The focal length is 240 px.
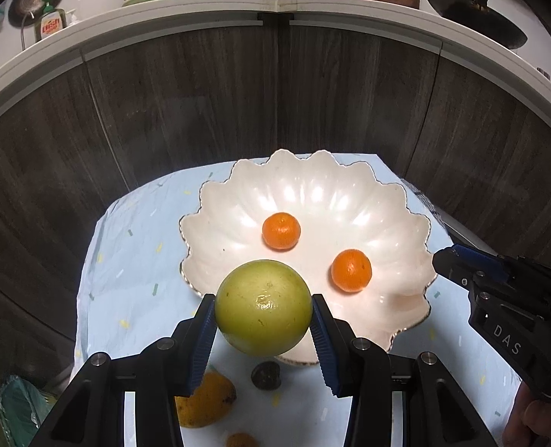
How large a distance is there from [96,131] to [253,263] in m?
0.398

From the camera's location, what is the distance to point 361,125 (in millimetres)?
473

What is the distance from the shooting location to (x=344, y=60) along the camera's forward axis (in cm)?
39.6

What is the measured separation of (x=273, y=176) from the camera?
12.85 inches

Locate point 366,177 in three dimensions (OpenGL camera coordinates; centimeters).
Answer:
(12.9, 6.7, -31.2)

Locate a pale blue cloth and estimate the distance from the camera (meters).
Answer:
(132, 271), 0.259 meters

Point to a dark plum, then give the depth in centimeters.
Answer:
(266, 376), 17.6 centimeters

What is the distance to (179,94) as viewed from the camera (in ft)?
1.267

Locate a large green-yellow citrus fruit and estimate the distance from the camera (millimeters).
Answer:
(264, 307), 87 millimeters

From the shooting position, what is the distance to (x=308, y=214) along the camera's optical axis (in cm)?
33.0

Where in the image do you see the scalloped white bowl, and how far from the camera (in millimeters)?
[227, 209], 295 millimeters

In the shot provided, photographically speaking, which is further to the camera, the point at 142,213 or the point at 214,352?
the point at 142,213

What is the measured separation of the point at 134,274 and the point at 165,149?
0.287m

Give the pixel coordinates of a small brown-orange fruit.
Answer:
(242, 444)

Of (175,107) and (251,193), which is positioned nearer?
(251,193)

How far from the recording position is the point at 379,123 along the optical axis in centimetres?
43.7

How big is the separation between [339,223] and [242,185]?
14.4cm

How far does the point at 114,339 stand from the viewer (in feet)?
0.638

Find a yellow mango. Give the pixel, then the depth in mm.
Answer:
(208, 400), 146 mm

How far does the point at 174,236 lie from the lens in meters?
0.302

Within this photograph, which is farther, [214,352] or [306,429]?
[214,352]

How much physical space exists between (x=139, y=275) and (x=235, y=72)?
0.463 m

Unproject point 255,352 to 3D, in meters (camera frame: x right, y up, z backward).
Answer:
(-0.008, -0.055, -0.089)
